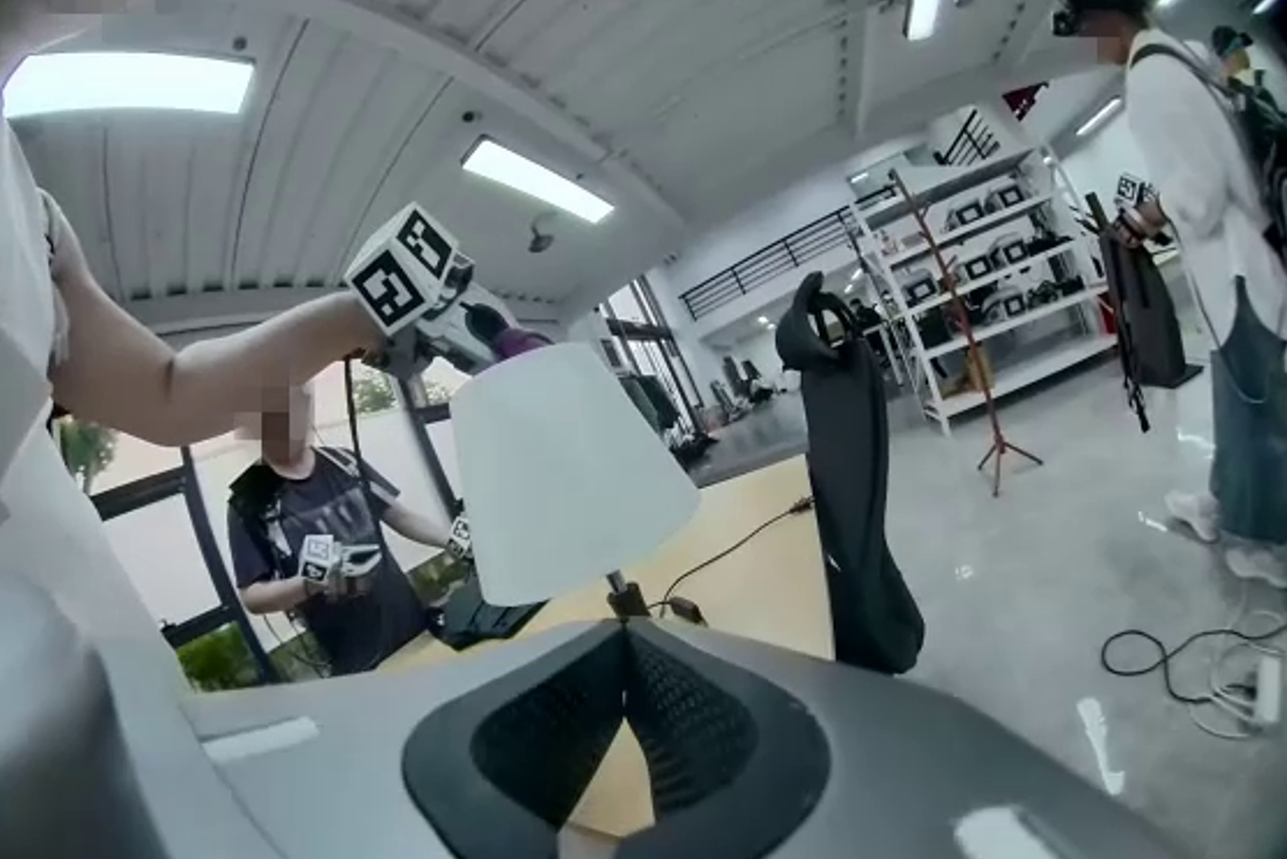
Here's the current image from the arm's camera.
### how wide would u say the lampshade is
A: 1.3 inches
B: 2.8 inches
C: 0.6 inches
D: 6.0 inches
D

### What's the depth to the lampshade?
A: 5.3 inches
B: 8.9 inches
B

